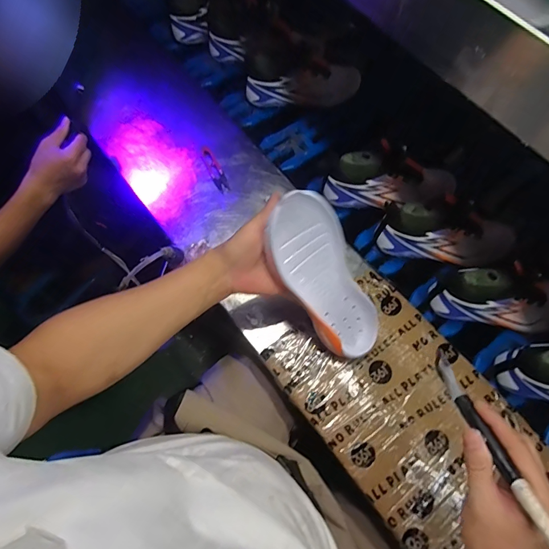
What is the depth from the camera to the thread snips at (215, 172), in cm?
68.1
